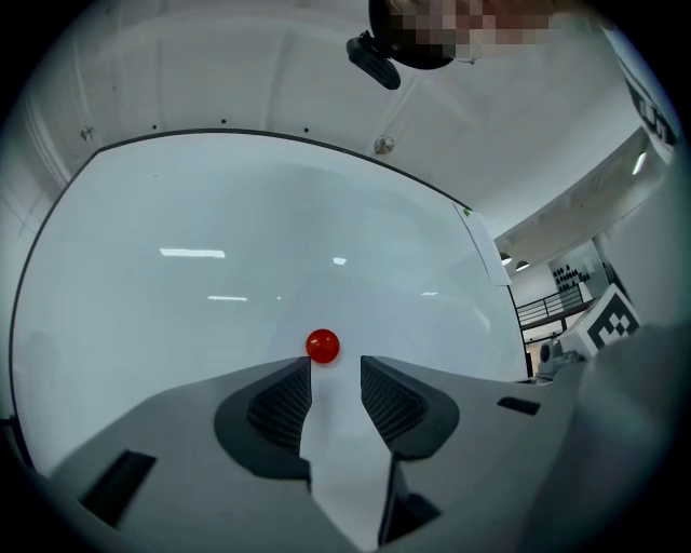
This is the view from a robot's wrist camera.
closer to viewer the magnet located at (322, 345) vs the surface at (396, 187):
the magnet located at (322, 345)
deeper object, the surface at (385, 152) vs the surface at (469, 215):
the surface at (385, 152)
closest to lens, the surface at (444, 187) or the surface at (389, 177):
the surface at (389, 177)
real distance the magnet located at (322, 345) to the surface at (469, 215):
62.0 cm
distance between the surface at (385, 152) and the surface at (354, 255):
180.4 cm
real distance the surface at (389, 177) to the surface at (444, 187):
287.2 cm
